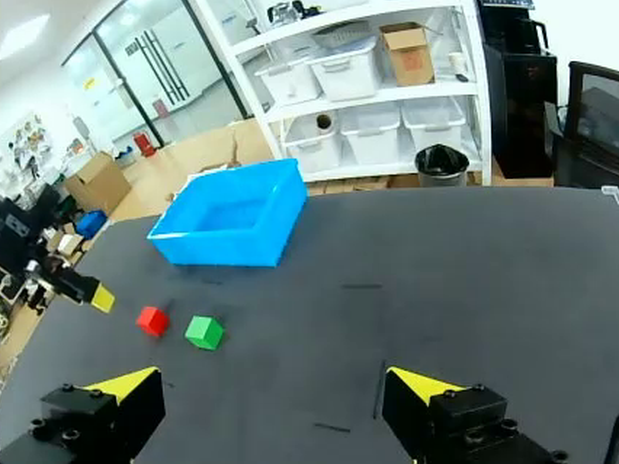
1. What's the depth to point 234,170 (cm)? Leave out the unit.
52
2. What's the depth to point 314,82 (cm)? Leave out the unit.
138
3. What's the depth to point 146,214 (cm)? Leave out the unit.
239
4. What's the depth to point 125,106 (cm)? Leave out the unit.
359
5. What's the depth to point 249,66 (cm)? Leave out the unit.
307
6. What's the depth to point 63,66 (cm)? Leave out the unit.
308
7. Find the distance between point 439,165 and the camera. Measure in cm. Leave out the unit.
136
